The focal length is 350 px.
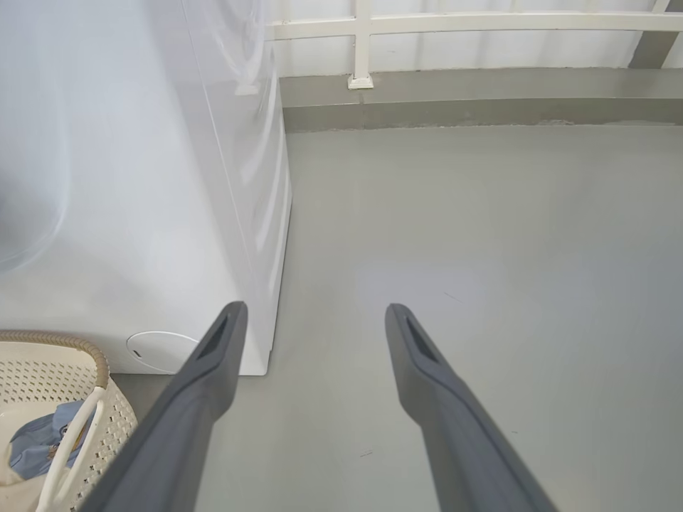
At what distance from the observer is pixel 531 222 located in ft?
2.19

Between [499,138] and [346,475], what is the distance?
816mm

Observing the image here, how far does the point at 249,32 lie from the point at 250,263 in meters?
0.24

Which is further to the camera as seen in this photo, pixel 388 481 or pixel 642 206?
pixel 642 206

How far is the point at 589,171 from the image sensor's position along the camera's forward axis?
778 mm

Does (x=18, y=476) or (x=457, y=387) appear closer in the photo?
(x=457, y=387)

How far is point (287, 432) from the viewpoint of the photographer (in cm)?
41.2

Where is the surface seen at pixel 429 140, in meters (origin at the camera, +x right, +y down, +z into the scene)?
(0.216, -0.285, 0.879)

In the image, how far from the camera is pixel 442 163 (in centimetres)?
80.6

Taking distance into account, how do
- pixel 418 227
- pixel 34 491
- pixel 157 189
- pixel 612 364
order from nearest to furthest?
pixel 157 189 → pixel 34 491 → pixel 612 364 → pixel 418 227

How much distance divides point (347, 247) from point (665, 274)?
0.50 m

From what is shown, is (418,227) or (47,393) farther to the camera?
(418,227)

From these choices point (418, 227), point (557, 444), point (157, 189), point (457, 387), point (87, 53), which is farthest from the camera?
point (418, 227)

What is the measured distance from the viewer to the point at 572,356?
0.48 metres

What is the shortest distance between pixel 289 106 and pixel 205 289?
69.7cm

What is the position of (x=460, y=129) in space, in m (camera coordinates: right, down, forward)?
(0.301, -0.320, 0.909)

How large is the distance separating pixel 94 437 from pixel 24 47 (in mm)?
315

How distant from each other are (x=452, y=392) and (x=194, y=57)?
0.24 metres

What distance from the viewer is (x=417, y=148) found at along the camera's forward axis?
853 mm

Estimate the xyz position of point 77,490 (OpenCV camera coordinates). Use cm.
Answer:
(-22.7, 20.3, 26.9)

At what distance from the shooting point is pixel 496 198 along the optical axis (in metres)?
0.72

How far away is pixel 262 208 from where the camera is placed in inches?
16.26

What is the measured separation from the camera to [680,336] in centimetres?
50.1
